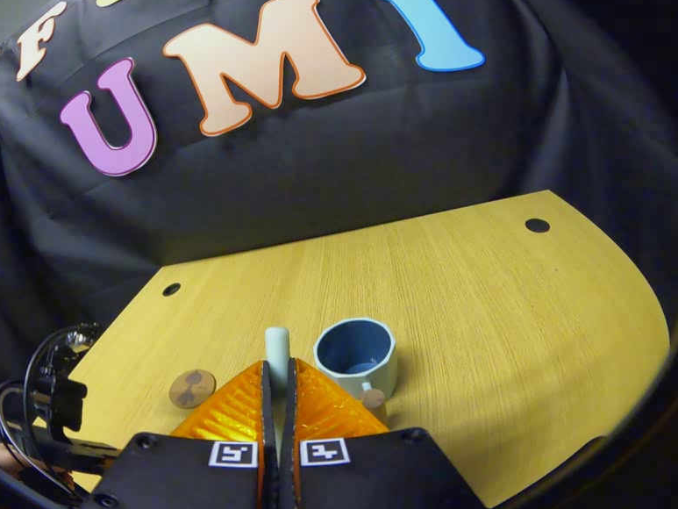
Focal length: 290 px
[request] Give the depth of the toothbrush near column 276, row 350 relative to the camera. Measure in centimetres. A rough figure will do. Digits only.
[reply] 14
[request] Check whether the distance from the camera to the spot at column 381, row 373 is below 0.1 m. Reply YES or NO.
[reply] NO.
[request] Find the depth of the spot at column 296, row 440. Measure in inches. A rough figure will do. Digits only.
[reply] 3
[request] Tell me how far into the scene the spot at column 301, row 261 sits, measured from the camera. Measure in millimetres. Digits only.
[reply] 589
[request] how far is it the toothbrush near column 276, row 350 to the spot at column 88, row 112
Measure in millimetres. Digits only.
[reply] 754
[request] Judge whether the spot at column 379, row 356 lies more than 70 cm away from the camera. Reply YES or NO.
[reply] NO.
